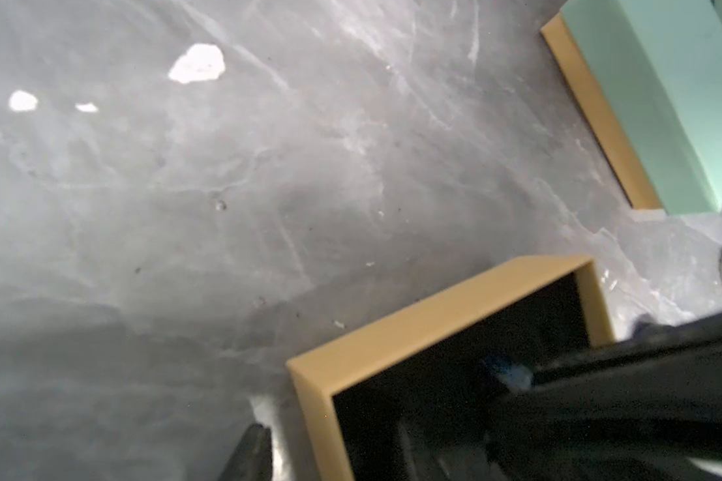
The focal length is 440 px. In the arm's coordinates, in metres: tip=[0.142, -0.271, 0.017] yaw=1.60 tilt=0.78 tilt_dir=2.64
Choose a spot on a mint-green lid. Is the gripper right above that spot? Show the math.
Mint-green lid: at (670, 73)
Spot straight below the gripper: (340, 444)
Error right in the image ≈ 0.107 m
Error up in the image ≈ 0.092 m
Image right, in the arm's axes = (cos(yaw), sin(yaw)) = (cos(1.60), sin(1.60)) = (-0.029, 1.000)
Image up, in the arm's axes = (-sin(yaw), cos(yaw)) = (-1.000, -0.029)
Move = error right × image right + error up × image up = 0.107 × (-0.029, 1.000) + 0.092 × (-1.000, -0.029) = (-0.095, 0.104) m
Goal = tip + move = (0.142, -0.271) + (-0.095, 0.104) = (0.047, -0.167) m
Distance to move = √((-0.095)² + 0.104²) = 0.141 m
Lined up (within 0.02 m)? 0.141 ≥ 0.02, so no
